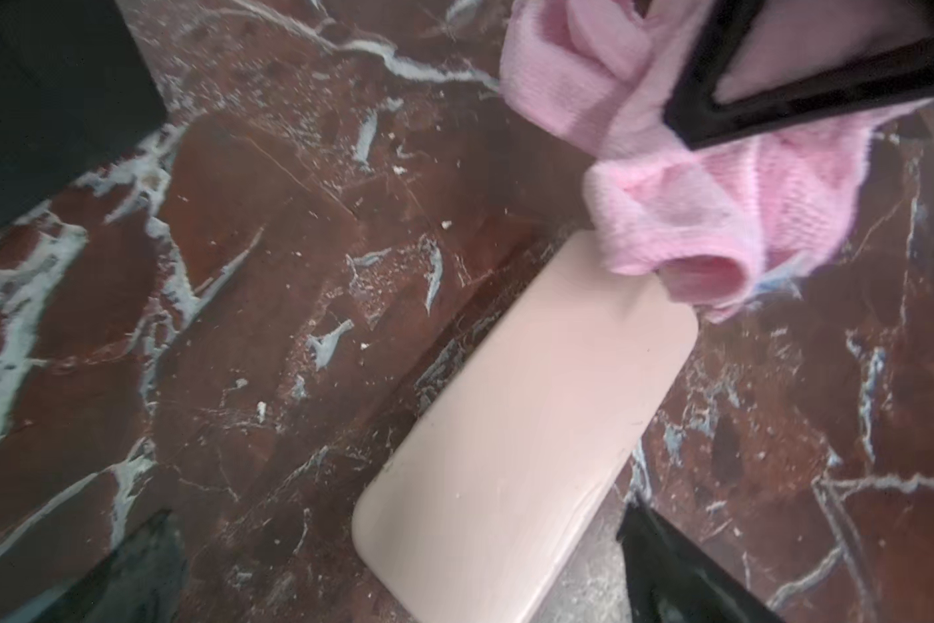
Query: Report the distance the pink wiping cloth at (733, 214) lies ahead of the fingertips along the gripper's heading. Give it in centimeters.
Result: around 5 centimeters
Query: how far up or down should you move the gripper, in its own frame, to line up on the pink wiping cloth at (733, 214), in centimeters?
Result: 5 centimeters up
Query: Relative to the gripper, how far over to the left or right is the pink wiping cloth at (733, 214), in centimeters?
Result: 9 centimeters to the right
